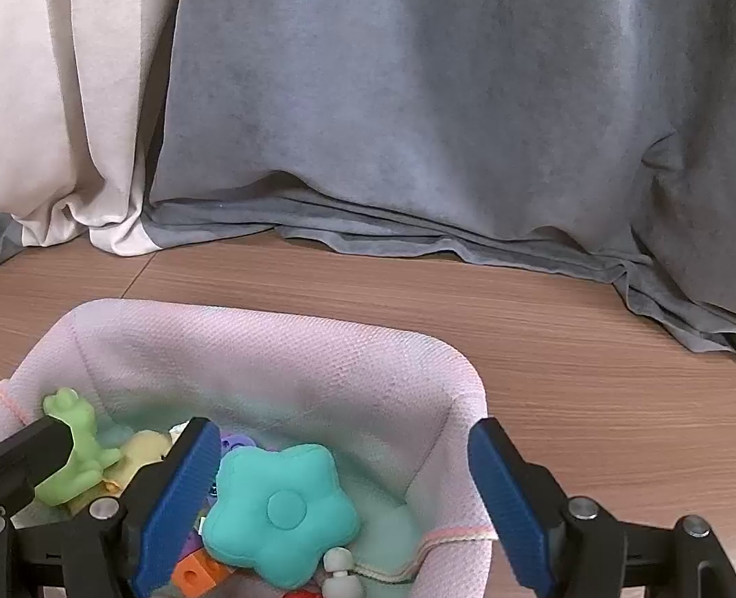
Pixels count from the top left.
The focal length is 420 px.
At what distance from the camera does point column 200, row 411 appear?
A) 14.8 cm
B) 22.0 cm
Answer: B)
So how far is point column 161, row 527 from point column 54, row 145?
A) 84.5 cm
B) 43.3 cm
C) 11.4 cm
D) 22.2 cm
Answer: B)
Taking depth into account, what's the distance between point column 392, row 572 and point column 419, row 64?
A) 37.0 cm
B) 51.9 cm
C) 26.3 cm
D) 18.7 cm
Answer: A)
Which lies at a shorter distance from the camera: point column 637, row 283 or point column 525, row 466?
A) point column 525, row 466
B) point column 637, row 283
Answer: A)
